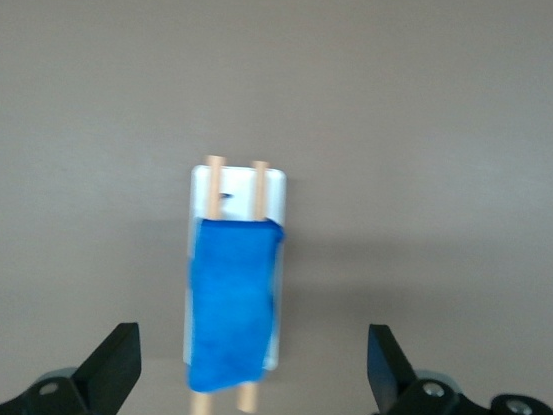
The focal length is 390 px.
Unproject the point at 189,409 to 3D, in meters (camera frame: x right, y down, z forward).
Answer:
(-0.105, 0.243, 0.469)

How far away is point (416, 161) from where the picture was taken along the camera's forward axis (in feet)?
1.60

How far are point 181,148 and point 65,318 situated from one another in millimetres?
244

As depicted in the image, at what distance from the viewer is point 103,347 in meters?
0.13

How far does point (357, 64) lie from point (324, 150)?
11.8 centimetres

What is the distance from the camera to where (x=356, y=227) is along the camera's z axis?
1.584 ft

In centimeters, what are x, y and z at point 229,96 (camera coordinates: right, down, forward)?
(-5.8, -13.7, 47.4)

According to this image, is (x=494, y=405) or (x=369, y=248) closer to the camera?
(x=494, y=405)

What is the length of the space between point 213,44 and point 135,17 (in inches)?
3.93

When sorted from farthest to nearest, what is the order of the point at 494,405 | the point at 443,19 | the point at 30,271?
the point at 443,19, the point at 30,271, the point at 494,405

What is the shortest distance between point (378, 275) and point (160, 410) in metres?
0.31

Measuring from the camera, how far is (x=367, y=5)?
486 mm

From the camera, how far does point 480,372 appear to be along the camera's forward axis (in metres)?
0.49

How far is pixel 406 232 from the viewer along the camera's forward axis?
48.7 centimetres

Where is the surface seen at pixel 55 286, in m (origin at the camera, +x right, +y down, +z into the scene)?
(-0.262, 0.093, 0.459)

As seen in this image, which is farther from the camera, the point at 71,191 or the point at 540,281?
the point at 540,281

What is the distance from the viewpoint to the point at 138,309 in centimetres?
46.5

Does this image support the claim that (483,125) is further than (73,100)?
Yes

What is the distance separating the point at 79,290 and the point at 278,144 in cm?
29.6

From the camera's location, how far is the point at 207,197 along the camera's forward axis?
34.1cm

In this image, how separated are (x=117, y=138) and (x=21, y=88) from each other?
0.419 feet

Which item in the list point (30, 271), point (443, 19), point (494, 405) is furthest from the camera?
point (443, 19)

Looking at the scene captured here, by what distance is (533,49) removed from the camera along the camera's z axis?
1.639 feet
